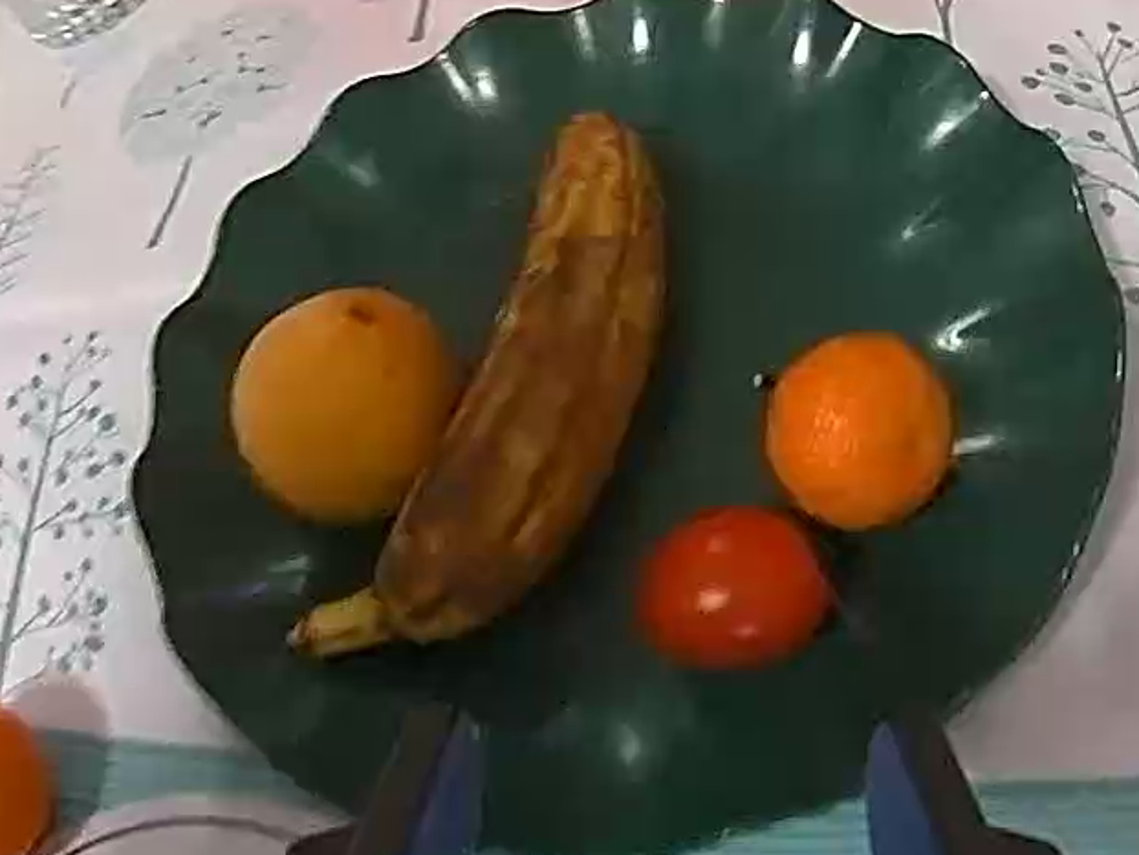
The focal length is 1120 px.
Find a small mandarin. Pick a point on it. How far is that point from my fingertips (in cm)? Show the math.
Where the fingertips would meet: at (679, 754), depth ≈ 12.9 cm
Small mandarin: at (861, 429), depth ≈ 21.8 cm
Ahead = object depth - fingertip depth = 21.8 - 12.9 = 8.9 cm
Right of the fingertips ≈ 3.7 cm
Down from the fingertips ≈ -4.0 cm
Total distance = sqrt(ahead^2 + right^2 + down^2) = sqrt(8.9^2 + 3.7^2 + (-4.0)^2) = 10.4 cm
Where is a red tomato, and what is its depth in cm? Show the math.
Position in the image: (733, 584)
Edges: (638, 588), (834, 588)
Span in the image = 834 - 638 = 196 px
True span ≈ 3.9 cm
Depth = focal length * true span / span in the image = 1120 * 3.9 / 196 = 22.3 cm
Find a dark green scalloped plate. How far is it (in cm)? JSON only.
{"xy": [962, 141], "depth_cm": 27.0}
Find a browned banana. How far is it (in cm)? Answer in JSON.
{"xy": [550, 370], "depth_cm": 23.5}
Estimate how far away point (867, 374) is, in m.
0.22
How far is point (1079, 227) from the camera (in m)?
0.24
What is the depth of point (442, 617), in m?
0.23
